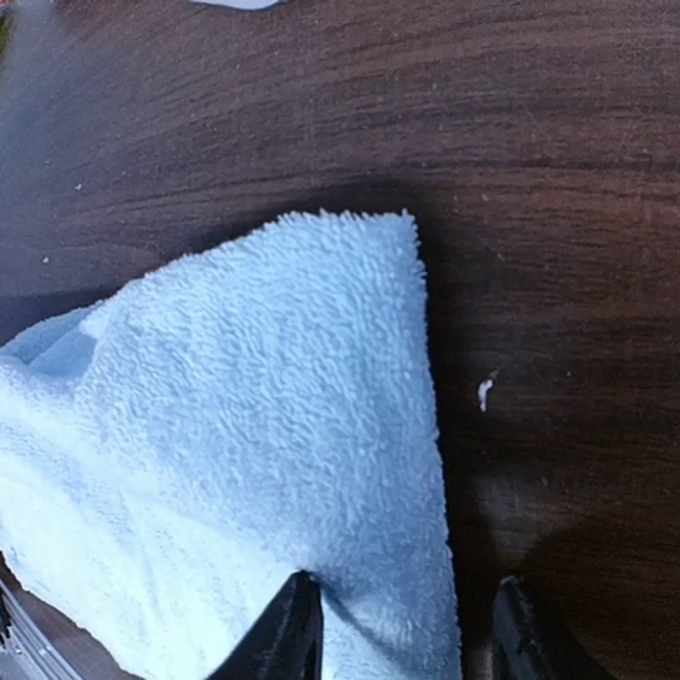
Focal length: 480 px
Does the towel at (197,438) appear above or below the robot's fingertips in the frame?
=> above
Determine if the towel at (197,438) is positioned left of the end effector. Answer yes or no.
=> yes
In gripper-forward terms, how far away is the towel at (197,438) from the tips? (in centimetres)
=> 1.2 cm
